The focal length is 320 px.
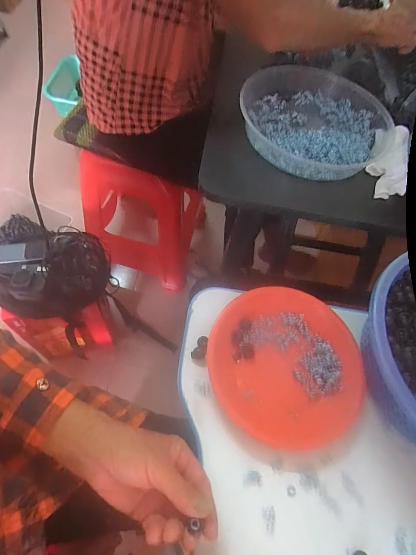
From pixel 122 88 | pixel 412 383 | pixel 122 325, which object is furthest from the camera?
pixel 122 325

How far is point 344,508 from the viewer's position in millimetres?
349

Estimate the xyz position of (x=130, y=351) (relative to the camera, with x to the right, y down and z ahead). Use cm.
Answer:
(-24.8, 23.9, 103.2)

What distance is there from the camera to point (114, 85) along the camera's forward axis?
611mm

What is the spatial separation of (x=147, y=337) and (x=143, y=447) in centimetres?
73.6

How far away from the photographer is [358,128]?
522 mm

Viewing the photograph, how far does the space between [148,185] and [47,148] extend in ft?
2.225

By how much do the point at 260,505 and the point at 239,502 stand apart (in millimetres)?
24

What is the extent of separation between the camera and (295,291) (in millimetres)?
451

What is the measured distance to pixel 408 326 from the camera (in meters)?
0.370

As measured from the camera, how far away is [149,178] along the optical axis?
0.776 m

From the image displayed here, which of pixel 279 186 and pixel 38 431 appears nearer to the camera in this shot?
pixel 38 431

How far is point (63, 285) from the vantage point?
28.35 inches

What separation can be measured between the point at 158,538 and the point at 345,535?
0.205 metres

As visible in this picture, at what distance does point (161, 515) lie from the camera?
12.00 inches

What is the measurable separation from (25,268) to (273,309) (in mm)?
576

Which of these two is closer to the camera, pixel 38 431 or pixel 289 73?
pixel 38 431

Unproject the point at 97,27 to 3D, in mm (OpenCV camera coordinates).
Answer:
(-202, -455, 587)

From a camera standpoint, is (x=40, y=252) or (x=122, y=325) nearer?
(x=40, y=252)

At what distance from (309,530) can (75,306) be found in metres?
0.598

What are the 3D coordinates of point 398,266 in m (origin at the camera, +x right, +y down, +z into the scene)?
(0.234, -0.013, 0.394)

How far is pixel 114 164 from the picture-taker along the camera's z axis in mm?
766

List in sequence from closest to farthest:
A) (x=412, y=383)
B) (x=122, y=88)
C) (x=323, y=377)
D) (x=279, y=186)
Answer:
(x=412, y=383) < (x=323, y=377) < (x=279, y=186) < (x=122, y=88)
